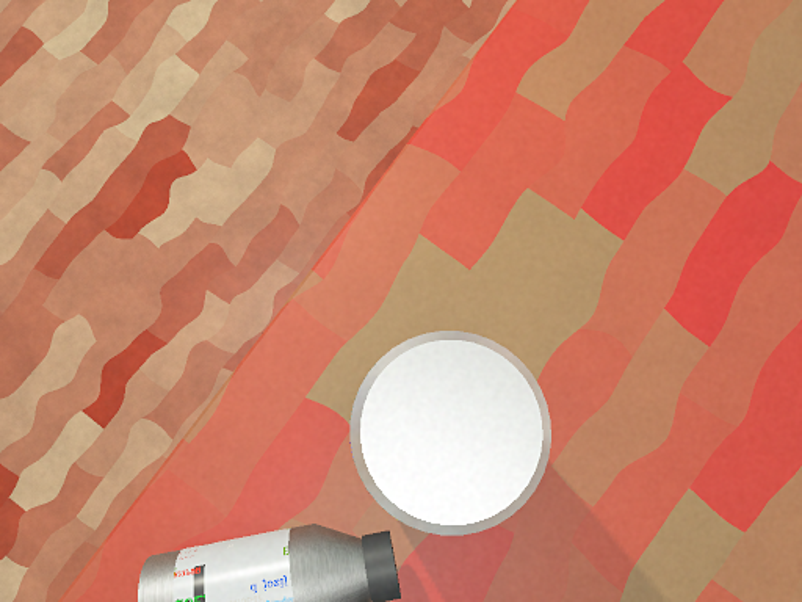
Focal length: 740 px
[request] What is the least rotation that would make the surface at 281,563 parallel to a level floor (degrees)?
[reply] 31
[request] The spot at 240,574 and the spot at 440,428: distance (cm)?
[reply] 12
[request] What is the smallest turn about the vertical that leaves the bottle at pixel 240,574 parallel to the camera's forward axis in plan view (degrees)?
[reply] 74
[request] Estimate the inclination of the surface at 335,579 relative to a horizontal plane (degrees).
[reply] 28
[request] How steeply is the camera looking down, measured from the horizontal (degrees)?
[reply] 79
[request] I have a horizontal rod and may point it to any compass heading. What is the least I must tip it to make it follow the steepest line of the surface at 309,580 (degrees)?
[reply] 9
